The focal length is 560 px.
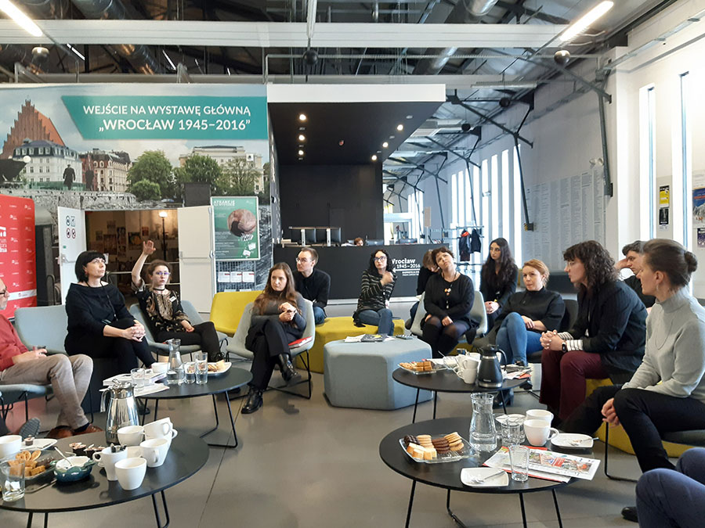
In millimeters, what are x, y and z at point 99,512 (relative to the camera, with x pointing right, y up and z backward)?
(-1247, -1230, -2766)

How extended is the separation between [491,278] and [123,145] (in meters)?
6.94

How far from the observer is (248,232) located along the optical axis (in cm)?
970

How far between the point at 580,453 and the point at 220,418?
2.92 meters

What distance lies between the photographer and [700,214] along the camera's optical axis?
7.78m

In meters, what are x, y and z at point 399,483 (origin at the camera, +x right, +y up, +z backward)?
(0.25, -1.18, -3.00)

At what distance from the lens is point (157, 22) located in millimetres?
7945

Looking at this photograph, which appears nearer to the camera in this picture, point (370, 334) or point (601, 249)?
point (601, 249)

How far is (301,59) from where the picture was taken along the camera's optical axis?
34.8 ft

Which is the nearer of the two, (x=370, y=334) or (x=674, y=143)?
(x=370, y=334)

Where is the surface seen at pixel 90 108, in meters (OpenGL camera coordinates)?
(-4.43, 2.64, -9.48)

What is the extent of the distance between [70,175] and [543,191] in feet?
32.7

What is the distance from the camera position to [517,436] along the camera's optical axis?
2166 millimetres

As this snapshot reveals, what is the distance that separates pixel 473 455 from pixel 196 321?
3.87m

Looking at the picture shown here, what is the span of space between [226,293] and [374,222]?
10747 millimetres

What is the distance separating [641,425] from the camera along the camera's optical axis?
241cm

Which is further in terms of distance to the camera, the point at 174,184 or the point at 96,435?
the point at 174,184

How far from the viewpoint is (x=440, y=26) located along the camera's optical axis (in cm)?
802

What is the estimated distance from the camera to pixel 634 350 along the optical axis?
3441 mm

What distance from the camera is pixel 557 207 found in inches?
490

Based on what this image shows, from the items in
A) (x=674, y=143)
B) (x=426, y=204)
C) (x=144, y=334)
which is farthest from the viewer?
(x=426, y=204)

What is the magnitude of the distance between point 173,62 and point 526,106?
8559 mm

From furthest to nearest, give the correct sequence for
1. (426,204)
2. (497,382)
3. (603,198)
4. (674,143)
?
(426,204) > (603,198) > (674,143) > (497,382)
